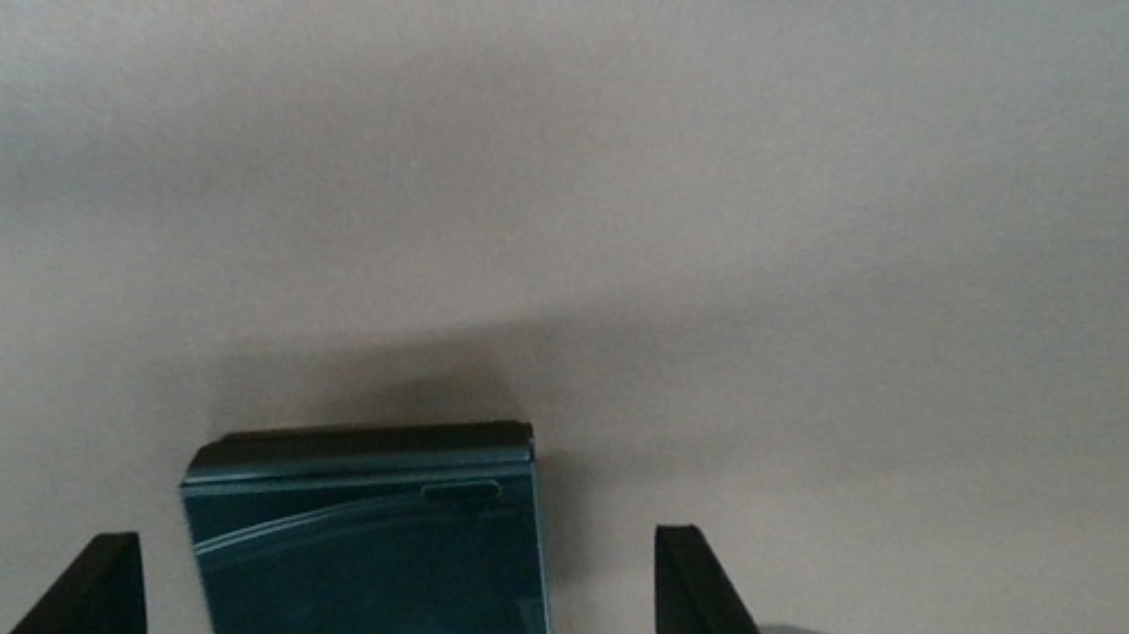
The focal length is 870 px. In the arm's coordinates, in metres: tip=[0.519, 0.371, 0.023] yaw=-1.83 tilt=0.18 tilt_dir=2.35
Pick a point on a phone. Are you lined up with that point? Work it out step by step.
Phone: pixel (374, 596)
Spot straight below the gripper: (403, 530)
Offset right in the image ≈ -0.006 m
Offset up in the image ≈ -0.016 m
Image right, in the arm's axes = (cos(yaw), sin(yaw)) = (cos(-1.83), sin(-1.83)) = (-0.256, -0.967)
Image up, in the arm's axes = (-sin(yaw), cos(yaw)) = (0.967, -0.256)
Move = offset right * image right + offset up * image up = -0.006 * (-0.256, -0.967) + (-0.016) * (0.967, -0.256) = (-0.014, 0.010) m
Target = tip + move = (0.519, 0.371) + (-0.014, 0.010) = (0.505, 0.381) m
Length of the move = sqrt((-0.014)^2 + 0.010^2) = 0.017 m
Lined up (within 0.02 m)? 0.017 < 0.02, so yes
